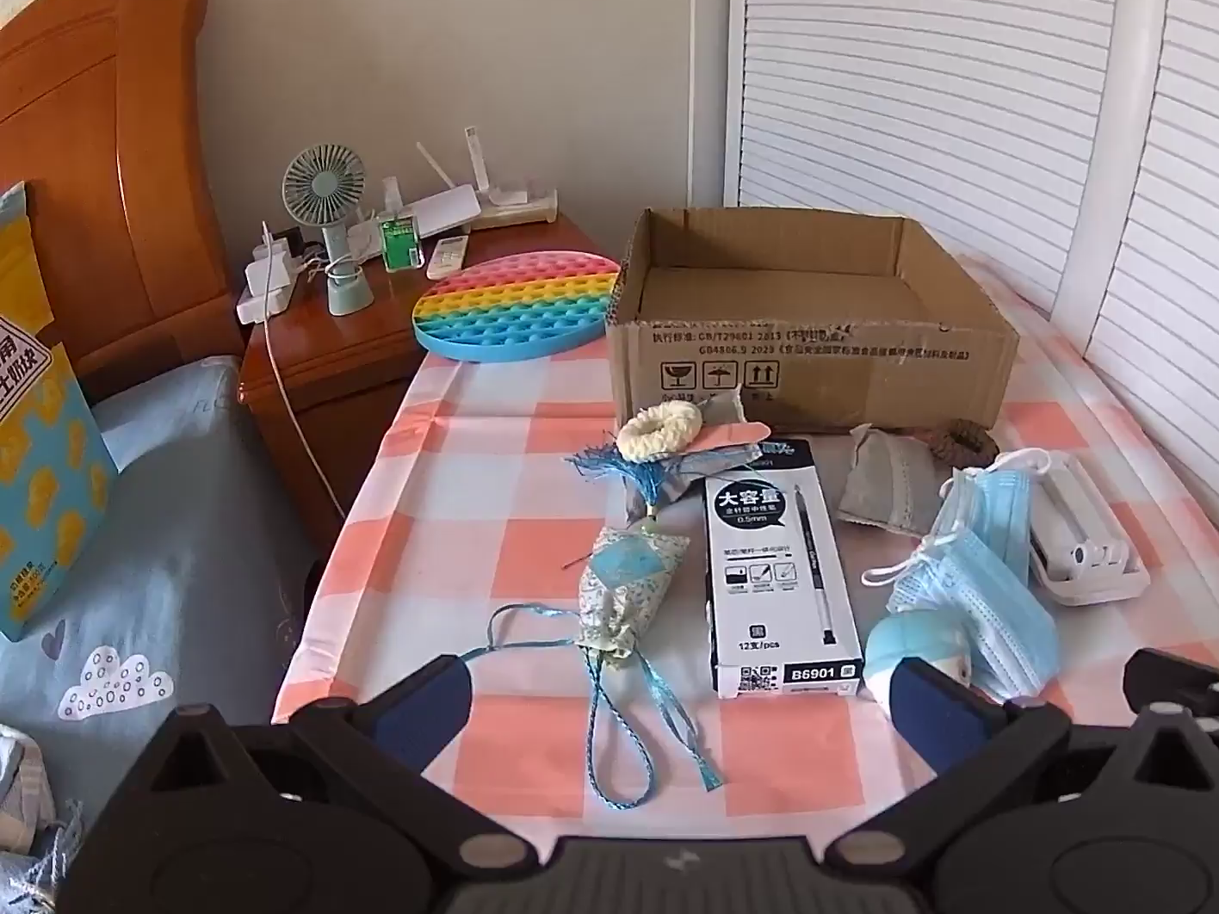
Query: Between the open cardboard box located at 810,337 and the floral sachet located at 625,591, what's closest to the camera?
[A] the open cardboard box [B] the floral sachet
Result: B
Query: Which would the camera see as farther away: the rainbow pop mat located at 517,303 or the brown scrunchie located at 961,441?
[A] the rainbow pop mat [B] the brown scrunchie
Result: A
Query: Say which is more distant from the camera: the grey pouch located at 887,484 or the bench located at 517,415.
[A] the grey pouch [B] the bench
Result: B
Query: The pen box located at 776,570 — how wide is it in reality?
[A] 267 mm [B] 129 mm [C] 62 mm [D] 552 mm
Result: C
